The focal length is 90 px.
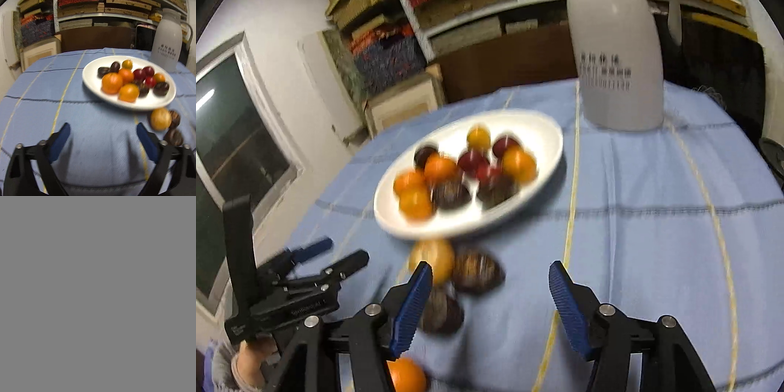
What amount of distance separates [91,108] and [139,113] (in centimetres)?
10.0

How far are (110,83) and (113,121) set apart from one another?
0.245 ft

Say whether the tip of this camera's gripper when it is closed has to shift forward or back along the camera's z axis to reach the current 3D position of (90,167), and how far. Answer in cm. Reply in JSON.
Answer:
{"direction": "back", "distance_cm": 2.3}

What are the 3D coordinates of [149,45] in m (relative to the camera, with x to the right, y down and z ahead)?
(0.616, -0.639, 0.872)

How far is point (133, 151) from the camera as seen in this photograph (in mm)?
120

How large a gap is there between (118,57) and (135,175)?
13.63 inches

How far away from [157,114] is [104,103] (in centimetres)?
10.8

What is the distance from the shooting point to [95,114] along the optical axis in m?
0.178

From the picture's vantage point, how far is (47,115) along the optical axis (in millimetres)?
177

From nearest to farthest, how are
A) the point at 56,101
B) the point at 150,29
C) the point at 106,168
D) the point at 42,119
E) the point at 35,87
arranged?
the point at 106,168, the point at 42,119, the point at 56,101, the point at 35,87, the point at 150,29

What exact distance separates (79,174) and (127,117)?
132mm

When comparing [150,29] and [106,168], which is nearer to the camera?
[106,168]

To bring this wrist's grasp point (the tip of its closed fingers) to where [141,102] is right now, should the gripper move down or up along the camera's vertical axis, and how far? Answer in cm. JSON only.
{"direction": "up", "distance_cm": 2.7}

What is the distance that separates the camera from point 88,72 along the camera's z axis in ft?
0.799

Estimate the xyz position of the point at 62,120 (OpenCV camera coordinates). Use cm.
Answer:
(-7.1, 4.3, 16.9)

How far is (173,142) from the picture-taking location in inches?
3.94

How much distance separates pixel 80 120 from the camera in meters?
0.169

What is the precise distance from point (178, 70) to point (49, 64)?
652 mm

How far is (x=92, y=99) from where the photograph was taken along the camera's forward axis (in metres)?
0.205

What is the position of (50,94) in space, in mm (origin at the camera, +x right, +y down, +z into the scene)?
(-126, -10, 225)

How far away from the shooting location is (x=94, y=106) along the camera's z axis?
0.192 metres

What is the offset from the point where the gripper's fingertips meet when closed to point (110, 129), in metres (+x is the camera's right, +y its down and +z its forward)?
(0.013, 0.018, 0.023)

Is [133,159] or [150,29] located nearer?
[133,159]

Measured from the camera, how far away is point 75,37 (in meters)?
0.876

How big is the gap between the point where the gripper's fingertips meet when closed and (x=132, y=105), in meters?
0.056

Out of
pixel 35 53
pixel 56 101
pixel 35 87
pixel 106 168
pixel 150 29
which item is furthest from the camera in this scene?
pixel 35 53

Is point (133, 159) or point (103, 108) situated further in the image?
point (103, 108)
